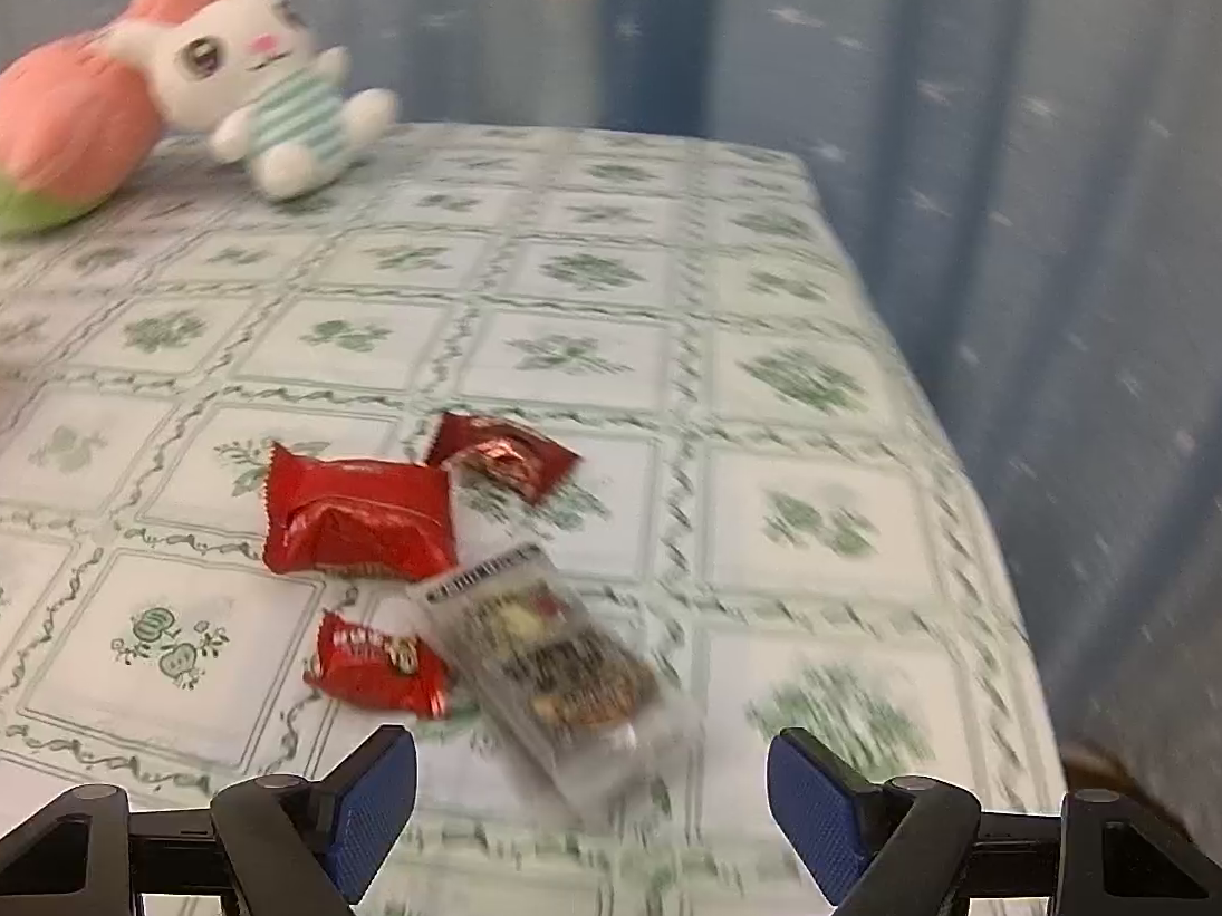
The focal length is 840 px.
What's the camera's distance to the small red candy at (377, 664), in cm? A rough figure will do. 22 cm
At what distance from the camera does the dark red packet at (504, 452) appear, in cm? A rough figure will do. 28 cm
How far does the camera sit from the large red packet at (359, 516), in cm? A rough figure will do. 24 cm
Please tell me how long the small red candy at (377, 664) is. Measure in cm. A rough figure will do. 4 cm
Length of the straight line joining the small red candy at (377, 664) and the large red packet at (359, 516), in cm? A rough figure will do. 5 cm
